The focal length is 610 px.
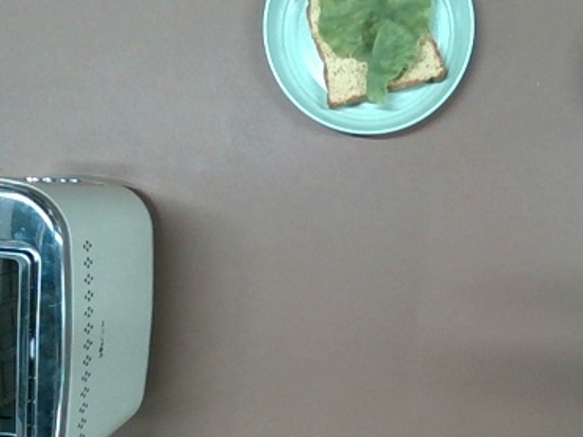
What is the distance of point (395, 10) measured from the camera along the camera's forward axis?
0.567 meters

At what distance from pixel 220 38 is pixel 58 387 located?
1.168 feet

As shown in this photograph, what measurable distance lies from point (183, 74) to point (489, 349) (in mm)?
415

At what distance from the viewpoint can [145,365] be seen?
0.632 metres

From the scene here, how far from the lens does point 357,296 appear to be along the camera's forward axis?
2.018ft

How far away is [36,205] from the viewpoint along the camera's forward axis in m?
0.479

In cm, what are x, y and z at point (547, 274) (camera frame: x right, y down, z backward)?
(25.6, 5.6, -57.9)

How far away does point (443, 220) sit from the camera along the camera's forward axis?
0.596 meters

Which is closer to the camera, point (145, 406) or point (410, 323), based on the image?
point (410, 323)

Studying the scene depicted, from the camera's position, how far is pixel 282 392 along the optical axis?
63.4 centimetres

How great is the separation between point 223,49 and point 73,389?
345mm

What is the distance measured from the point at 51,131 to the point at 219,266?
22.0cm

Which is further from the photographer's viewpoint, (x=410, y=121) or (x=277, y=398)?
(x=277, y=398)

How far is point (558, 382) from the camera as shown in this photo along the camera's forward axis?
0.581m

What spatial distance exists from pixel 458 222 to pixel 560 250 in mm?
106

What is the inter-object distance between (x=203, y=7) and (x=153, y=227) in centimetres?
22.6

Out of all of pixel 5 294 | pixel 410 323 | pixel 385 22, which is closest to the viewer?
pixel 5 294

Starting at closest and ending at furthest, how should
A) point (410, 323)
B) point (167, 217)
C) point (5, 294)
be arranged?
point (5, 294)
point (410, 323)
point (167, 217)

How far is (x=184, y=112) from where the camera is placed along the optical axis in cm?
63.9

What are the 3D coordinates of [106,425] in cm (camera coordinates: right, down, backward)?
(-16.4, 18.6, -56.4)

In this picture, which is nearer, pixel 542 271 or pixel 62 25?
pixel 542 271

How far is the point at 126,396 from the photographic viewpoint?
1.968ft

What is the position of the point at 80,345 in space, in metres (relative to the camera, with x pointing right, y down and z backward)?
(-0.163, 0.100, -0.500)
